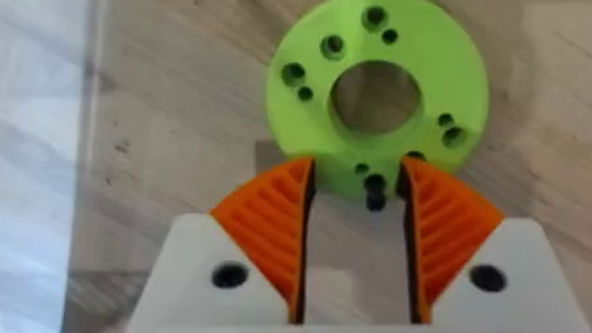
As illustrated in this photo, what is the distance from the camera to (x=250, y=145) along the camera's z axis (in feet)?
0.741

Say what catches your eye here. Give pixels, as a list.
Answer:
- lime-green ring-shaped mount (377, 93)

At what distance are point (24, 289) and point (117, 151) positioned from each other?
10.9cm

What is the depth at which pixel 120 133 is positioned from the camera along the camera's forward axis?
0.234m

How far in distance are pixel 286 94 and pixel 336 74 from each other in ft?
0.071

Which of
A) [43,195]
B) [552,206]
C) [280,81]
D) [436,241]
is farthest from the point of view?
[43,195]

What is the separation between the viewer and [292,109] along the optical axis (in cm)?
19.6

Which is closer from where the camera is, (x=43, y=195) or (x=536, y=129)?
(x=536, y=129)

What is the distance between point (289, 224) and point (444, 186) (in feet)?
0.195

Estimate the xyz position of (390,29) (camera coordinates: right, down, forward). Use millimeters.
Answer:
(37, -53, 180)

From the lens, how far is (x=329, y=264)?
252mm

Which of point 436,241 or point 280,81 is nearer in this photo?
point 436,241

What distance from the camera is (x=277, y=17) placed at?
19.9cm

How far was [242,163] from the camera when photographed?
231 mm

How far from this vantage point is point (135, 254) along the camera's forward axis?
26.3 cm

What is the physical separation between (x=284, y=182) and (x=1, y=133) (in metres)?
0.152

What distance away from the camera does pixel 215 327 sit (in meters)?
0.130

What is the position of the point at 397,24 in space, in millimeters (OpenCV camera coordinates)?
(39, -55, 178)
